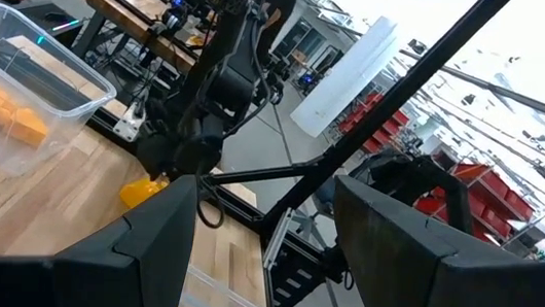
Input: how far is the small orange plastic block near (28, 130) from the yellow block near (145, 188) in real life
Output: about 22.8 cm
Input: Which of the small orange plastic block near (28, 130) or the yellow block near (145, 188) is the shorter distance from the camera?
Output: the small orange plastic block
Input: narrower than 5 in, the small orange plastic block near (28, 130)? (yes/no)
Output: yes
